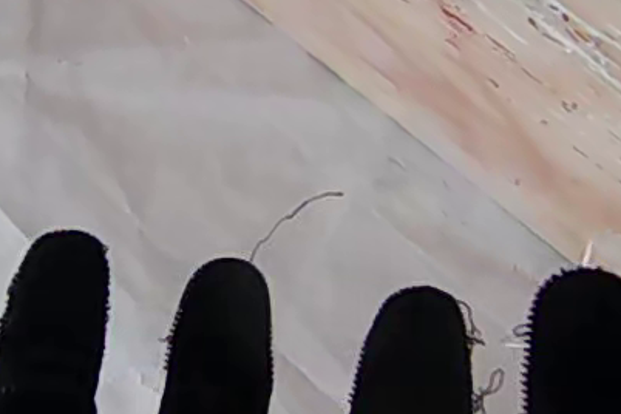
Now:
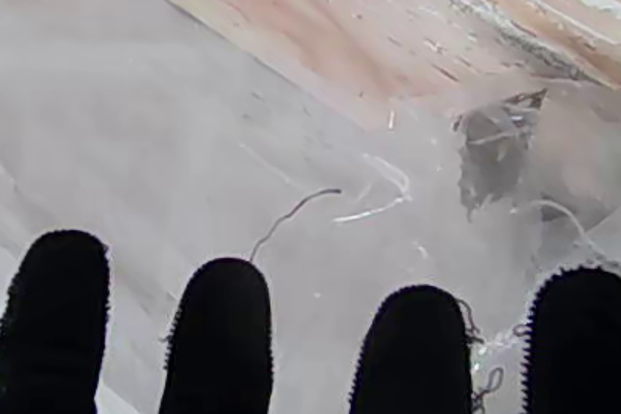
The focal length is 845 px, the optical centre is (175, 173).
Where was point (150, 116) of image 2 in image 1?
[284, 172]
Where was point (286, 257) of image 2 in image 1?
hidden
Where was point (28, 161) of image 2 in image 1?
[156, 205]
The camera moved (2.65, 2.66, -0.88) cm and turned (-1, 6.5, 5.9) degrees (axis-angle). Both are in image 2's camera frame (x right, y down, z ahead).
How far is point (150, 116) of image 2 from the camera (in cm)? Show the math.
Same point in image 1: (284, 172)
Lens distortion: small
Without the rotation = (284, 172) rotated by (1, -6.5, -5.9) degrees = (186, 151)
Parallax in x = 186 - 150 = 36 px
Pixels from centre = 186 - 175 = 11 px
Depth = (focal length * move right - pixels from centre * move ahead) / parallax = (845 * 2.65 - 11 * (-0.88)) / 36 = (2239.25 - (-9.68)) / 36 = 2248.93 / 36 = 62.5 cm
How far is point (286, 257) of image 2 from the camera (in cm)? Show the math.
Same point in image 1: hidden, so can't triangulate
Depth ≈ 59.1 cm
